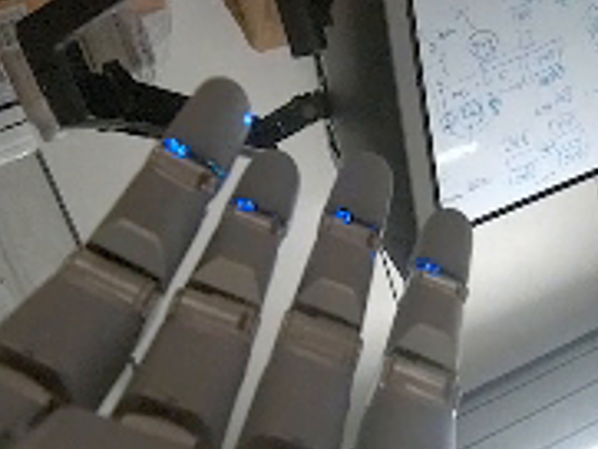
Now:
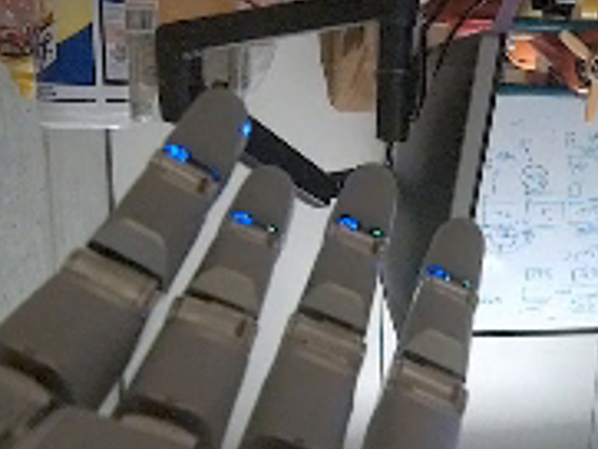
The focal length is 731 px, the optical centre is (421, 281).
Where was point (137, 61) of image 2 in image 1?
[19, 76]
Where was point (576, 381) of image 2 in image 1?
[586, 227]
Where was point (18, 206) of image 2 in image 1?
out of view
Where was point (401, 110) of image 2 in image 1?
[310, 16]
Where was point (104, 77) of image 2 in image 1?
out of view
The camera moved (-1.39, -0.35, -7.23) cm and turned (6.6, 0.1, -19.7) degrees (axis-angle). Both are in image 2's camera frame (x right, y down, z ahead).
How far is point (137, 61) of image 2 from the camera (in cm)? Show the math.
Match in image 1: (19, 76)
Lens distortion: small, but non-square pixels can throw off triangulation
Estimated depth ~ 96.5 cm
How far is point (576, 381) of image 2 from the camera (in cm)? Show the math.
Match in image 1: (586, 227)
Lens distortion: small, but non-square pixels can throw off triangulation
Estimated depth ~ 294.1 cm
